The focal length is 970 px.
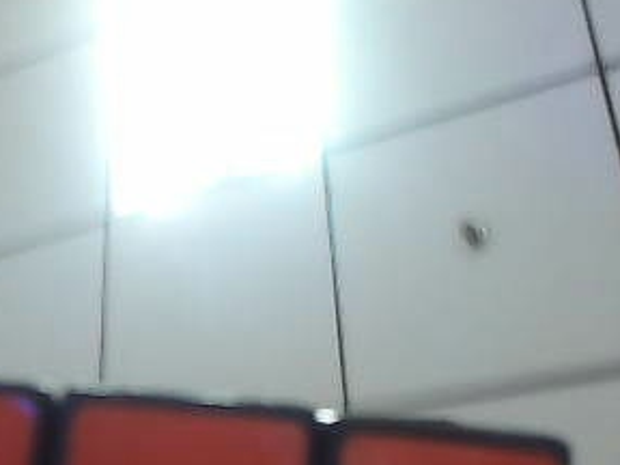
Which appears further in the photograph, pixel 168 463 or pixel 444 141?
pixel 444 141

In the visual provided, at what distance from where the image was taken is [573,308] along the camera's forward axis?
164.5cm

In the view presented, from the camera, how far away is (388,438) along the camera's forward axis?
8.5 cm

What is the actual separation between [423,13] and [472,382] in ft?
2.321

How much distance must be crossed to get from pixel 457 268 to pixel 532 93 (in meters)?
0.341

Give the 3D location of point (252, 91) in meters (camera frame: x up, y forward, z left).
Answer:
(0.299, 2.050, 0.120)

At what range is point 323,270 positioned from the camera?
186.6 centimetres

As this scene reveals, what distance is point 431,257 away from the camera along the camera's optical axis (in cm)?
177.7

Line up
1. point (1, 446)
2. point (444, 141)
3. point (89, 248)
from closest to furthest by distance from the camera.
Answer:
point (1, 446), point (444, 141), point (89, 248)

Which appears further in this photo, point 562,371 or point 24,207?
point 24,207

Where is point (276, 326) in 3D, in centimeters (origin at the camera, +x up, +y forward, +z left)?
(-18.0, 188.7, 6.5)

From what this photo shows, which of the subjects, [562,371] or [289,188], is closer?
[562,371]

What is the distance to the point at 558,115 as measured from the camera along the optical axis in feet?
5.701

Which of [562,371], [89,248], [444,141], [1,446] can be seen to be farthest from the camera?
[89,248]

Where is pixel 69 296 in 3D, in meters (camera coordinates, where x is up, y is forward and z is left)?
(-0.142, 2.153, 0.535)

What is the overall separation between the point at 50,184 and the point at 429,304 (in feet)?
3.220

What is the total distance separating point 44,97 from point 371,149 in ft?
2.926

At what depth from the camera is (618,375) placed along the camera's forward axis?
62.45 inches

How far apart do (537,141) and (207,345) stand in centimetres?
74.4

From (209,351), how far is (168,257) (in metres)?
0.234

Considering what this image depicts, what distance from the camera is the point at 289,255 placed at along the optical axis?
6.269 ft

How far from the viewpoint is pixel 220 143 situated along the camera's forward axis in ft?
6.747

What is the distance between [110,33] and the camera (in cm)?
227.7
